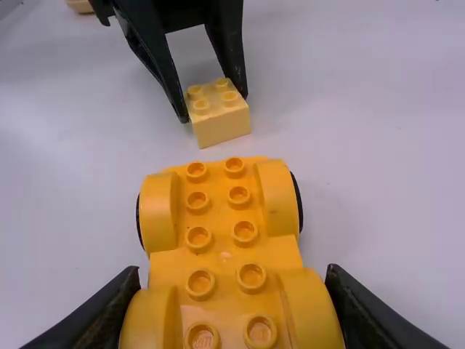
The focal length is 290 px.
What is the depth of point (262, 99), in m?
0.192
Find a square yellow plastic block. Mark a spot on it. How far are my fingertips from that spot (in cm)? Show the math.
Where the fingertips would meet: pixel (235, 282), depth ≈ 9.5 cm
Square yellow plastic block: pixel (219, 109), depth ≈ 15.8 cm
Ahead = object depth − fingertip depth = 15.8 − 9.5 = 6.3 cm
Right of the fingertips ≈ -0.9 cm
Down from the fingertips ≈ -7.3 cm
Total distance = √(ahead² + right² + down²) = √(6.3² + (-0.9)² + (-7.3)²) = 9.7 cm
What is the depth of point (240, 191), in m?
0.111
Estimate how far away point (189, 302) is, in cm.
8.6
